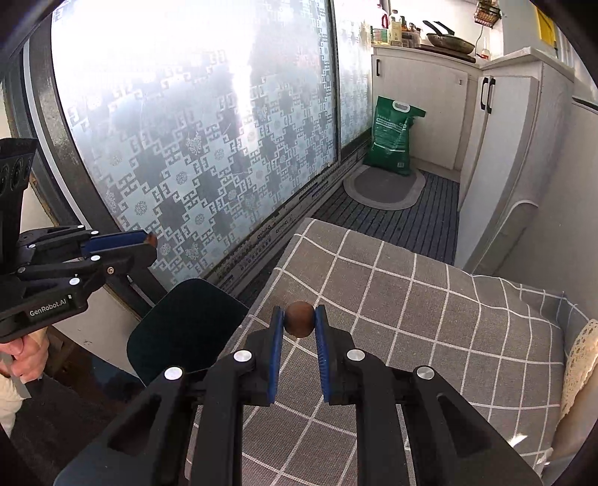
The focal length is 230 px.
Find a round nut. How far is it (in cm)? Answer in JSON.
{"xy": [299, 319], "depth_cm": 11.4}
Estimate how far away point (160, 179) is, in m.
0.382
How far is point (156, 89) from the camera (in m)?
0.280
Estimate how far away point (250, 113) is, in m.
0.499
